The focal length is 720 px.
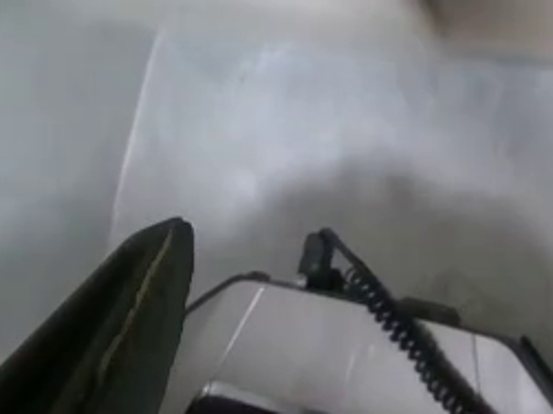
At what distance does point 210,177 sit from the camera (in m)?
0.882

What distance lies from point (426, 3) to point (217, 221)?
0.377 metres

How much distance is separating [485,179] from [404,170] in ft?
0.295

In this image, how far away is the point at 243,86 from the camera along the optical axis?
852 mm

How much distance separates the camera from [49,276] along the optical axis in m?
0.900

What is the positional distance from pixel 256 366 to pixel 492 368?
0.186m

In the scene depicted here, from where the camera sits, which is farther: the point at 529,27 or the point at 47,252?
the point at 47,252

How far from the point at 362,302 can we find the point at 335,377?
60mm

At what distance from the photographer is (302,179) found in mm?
818

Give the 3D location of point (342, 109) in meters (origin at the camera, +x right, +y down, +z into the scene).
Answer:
(0.073, -0.106, 0.788)

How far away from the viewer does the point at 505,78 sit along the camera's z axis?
693 mm

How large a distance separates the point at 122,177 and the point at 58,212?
0.302 feet

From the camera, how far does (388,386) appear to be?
51.6 centimetres

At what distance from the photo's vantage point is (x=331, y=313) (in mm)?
550

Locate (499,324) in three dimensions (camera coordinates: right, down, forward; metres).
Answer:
(0.228, 0.121, 0.710)

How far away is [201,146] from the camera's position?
885 mm

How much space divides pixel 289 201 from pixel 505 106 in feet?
0.875

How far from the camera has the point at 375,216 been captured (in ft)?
2.540

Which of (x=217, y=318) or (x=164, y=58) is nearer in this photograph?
(x=217, y=318)

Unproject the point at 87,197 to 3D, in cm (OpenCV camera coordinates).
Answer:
(-22.0, -1.0, 91.9)
